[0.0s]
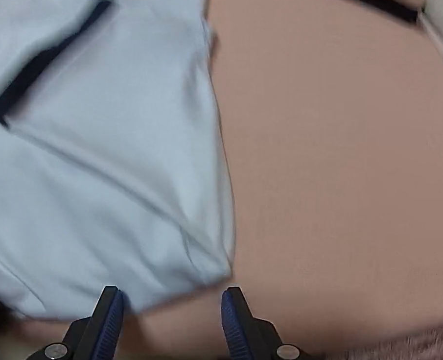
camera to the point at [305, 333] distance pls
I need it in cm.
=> 13.9
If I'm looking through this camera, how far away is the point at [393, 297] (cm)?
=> 15.5
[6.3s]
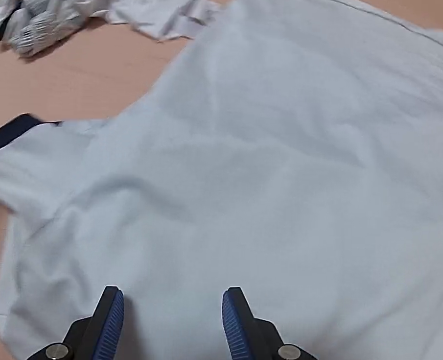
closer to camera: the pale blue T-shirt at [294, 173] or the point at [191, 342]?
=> point at [191, 342]
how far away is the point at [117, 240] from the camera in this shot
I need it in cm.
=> 14.5
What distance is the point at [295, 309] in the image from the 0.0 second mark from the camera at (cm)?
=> 14.3
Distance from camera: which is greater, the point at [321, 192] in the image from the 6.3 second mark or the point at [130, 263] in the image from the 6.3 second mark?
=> point at [321, 192] in the image from the 6.3 second mark
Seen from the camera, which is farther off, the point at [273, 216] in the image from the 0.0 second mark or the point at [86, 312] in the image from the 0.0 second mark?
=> point at [273, 216] in the image from the 0.0 second mark
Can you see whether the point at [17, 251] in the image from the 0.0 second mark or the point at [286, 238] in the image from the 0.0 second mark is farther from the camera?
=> point at [286, 238] in the image from the 0.0 second mark
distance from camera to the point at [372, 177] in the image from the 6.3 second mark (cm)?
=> 17.3
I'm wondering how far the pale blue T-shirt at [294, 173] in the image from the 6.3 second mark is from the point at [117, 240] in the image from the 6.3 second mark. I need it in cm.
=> 10.4
